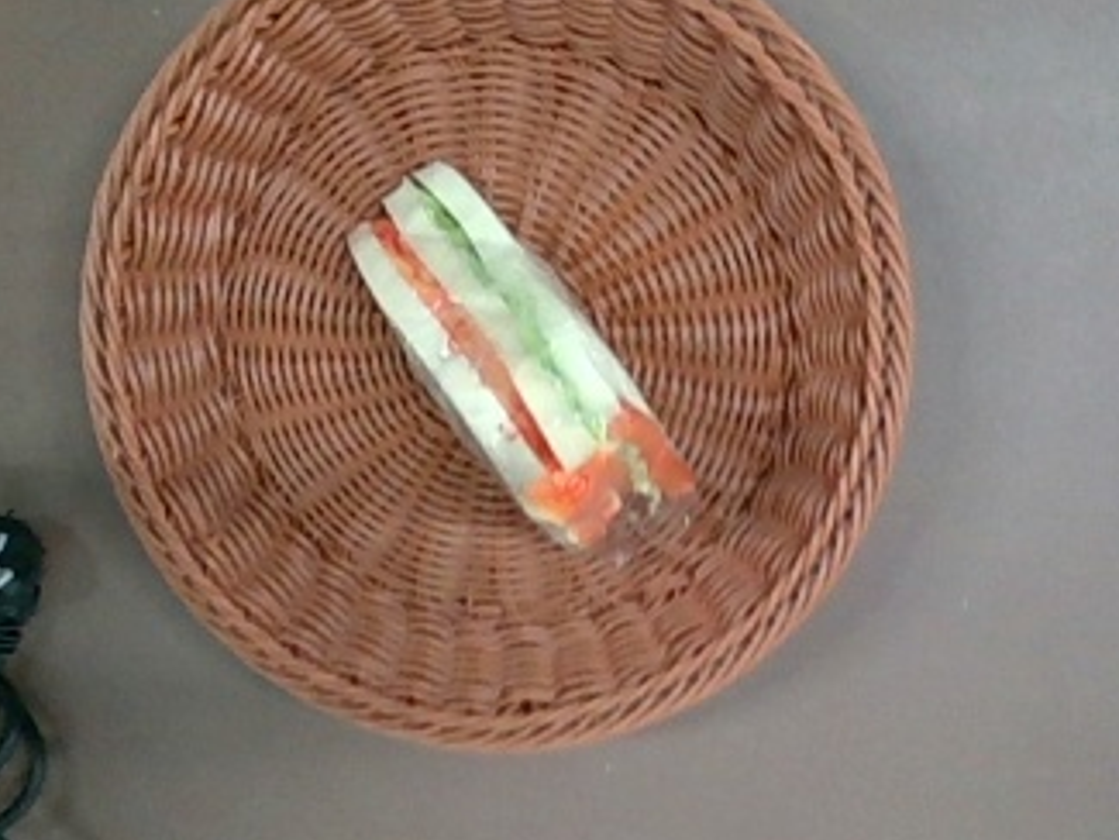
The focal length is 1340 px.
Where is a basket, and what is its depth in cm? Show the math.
Pixel: (246, 593)
Endpoints: (198, 28), (795, 624)
Apparent size = sqrt((795 - 198)^2 + (624 - 28)^2) = 844 px
Real size ≈ 28.9 cm
Depth = focal length * real size / apparent size = 1340 * 28.9 / 844 = 45.9 cm
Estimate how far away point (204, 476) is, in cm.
50.6
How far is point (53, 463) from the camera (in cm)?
53.7
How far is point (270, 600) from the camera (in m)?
0.507
